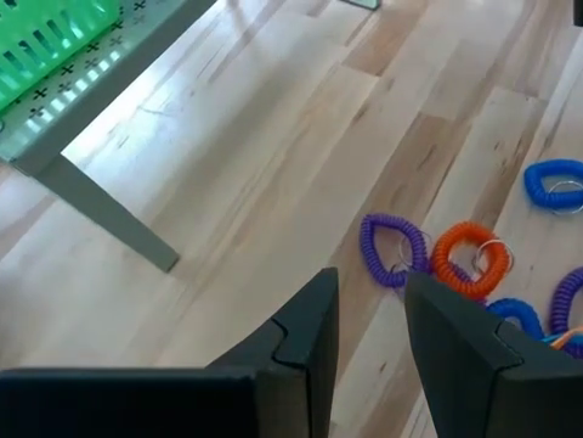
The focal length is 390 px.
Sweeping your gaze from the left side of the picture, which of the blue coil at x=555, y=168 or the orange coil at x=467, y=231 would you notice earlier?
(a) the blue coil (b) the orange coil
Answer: (b)
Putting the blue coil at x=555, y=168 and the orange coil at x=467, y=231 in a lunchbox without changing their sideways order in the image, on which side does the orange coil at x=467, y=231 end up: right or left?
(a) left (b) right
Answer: (a)
